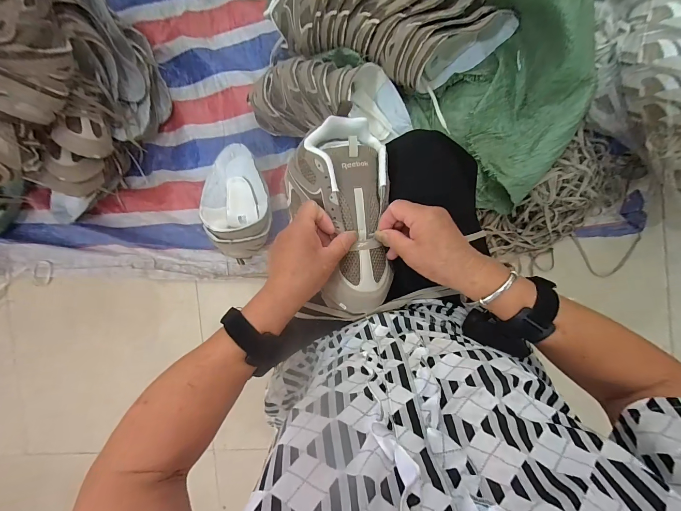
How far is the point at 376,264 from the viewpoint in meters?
0.375

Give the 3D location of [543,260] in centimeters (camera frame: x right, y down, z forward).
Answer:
(51.3, 1.2, 75.3)

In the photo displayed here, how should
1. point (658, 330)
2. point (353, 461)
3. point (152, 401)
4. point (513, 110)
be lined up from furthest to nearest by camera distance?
1. point (658, 330)
2. point (513, 110)
3. point (152, 401)
4. point (353, 461)

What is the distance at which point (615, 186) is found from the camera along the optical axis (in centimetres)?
72.0

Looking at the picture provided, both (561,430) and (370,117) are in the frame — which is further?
(370,117)

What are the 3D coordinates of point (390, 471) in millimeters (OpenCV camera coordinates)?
(32, 139, 191)

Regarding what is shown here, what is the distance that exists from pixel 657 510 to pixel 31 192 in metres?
1.281

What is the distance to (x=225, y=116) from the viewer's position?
0.818 metres

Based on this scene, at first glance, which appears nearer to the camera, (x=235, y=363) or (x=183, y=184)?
(x=235, y=363)

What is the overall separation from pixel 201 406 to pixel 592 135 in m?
0.925

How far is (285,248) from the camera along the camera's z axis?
0.324m

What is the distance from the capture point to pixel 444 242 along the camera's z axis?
0.982 feet

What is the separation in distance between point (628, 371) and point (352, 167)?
32.3 centimetres

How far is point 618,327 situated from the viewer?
27.3 cm

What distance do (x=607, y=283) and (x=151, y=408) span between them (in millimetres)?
968

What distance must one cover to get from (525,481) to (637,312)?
0.844 m

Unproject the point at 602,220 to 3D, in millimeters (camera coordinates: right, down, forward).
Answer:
(643, -87, 731)

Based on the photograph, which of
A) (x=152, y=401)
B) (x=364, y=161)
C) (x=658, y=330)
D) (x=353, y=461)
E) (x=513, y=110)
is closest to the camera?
(x=353, y=461)

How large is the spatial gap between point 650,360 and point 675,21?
23.98 inches

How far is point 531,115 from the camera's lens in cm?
62.8

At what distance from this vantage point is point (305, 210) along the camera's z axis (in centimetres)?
33.7

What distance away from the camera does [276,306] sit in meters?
0.302

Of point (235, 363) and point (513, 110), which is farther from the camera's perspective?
point (513, 110)
